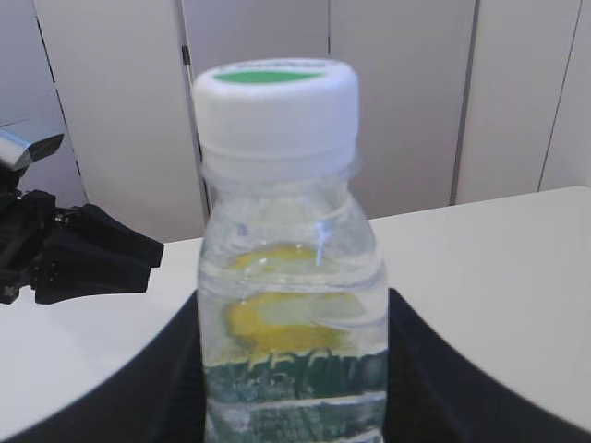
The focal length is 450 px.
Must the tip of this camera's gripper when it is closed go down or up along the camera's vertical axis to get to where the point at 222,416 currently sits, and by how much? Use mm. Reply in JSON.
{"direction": "down", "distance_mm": 20}

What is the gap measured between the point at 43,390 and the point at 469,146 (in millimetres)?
1246

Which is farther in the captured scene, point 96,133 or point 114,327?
point 96,133

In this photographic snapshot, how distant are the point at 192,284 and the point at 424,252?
40.6 centimetres

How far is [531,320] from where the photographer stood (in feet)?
2.119

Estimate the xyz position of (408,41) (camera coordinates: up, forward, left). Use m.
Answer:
(0.459, 1.281, -0.312)

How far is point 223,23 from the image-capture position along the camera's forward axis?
1170 mm

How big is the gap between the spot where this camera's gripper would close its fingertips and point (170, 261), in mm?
734

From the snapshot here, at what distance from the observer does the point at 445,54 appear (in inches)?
51.72

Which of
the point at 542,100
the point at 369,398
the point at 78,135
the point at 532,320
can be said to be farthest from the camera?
the point at 78,135

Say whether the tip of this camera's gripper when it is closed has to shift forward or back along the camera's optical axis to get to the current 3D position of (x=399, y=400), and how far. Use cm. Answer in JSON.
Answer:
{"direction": "back", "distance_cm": 3.3}

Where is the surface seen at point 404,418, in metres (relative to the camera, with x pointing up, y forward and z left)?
(-0.040, 0.084, -0.020)

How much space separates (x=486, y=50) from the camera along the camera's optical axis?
4.104ft

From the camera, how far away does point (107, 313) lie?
2.285 ft

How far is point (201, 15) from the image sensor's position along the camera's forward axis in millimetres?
1145

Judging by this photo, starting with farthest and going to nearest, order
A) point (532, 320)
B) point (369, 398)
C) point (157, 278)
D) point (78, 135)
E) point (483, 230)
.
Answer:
1. point (78, 135)
2. point (483, 230)
3. point (157, 278)
4. point (532, 320)
5. point (369, 398)

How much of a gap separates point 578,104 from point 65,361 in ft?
3.591

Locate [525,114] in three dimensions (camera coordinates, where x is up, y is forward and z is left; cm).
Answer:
(22.5, 115.1, -57.5)

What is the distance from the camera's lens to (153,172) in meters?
1.291

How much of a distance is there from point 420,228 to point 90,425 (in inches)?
33.87

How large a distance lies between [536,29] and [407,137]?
44.5cm

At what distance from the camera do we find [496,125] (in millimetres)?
1263

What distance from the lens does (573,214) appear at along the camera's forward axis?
90.1 cm

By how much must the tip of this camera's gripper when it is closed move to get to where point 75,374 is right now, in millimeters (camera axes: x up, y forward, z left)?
(-195, 472, 287)

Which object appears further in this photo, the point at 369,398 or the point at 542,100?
the point at 542,100

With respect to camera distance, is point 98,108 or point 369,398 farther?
point 98,108

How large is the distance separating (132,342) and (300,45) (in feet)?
3.031
